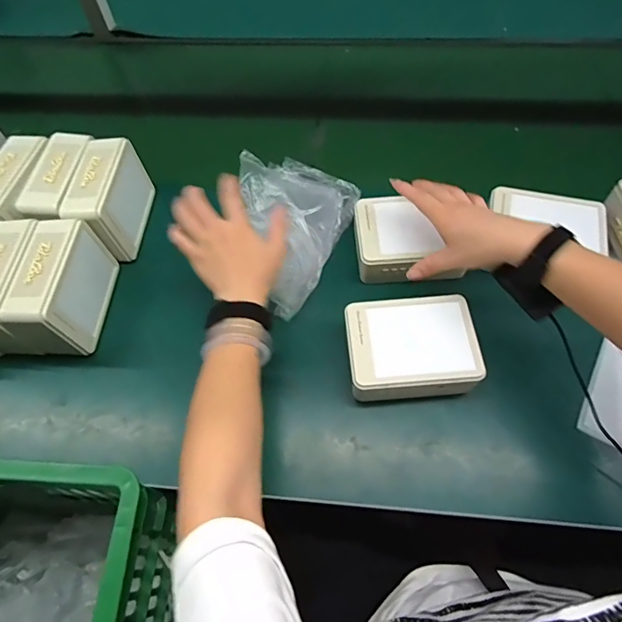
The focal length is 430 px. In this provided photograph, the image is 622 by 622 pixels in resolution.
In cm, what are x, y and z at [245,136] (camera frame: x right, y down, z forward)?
(-10.8, -29.0, 72.3)

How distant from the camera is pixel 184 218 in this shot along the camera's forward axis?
0.462 m

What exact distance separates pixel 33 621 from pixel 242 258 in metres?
0.553

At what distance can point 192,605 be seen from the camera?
0.849 ft

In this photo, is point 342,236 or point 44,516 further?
point 44,516

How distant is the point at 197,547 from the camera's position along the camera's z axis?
287mm

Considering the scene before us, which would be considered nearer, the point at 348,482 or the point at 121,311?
the point at 348,482

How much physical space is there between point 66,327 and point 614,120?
2.900 ft

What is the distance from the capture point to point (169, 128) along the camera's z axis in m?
0.706

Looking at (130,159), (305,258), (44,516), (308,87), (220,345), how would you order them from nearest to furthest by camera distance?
(220,345)
(305,258)
(130,159)
(44,516)
(308,87)

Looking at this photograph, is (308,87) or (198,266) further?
(308,87)

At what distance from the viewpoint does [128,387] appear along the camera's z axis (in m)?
0.546

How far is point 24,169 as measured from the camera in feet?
1.823

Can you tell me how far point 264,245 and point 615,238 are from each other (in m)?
0.448

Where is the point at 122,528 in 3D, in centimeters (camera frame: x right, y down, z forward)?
(-16.6, 19.1, 38.1)

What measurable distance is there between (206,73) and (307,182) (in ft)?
1.854

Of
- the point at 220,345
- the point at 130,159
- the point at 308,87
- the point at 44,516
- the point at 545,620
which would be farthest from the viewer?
the point at 308,87

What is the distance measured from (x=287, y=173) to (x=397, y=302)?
0.875 feet

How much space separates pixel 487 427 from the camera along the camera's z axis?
481 millimetres

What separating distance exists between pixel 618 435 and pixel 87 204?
659 mm

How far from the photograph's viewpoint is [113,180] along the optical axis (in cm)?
54.3

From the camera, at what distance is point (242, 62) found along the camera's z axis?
95.1cm

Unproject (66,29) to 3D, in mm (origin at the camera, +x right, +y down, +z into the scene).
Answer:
(-554, -638, 984)
